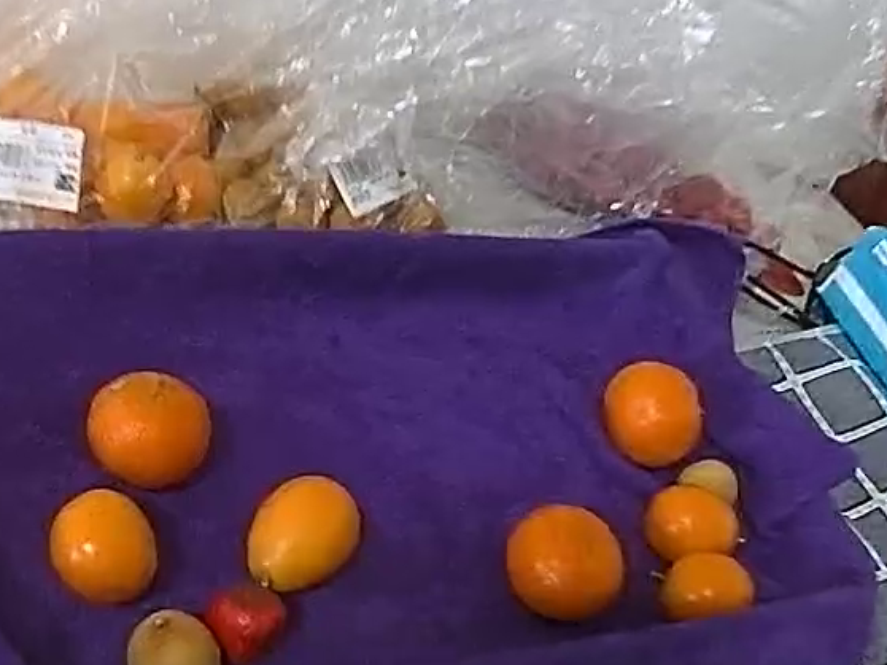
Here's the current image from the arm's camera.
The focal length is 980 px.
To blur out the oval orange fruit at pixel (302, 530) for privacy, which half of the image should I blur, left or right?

Left

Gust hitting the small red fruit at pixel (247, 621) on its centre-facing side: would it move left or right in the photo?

Left

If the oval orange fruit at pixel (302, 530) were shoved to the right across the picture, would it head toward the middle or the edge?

The middle

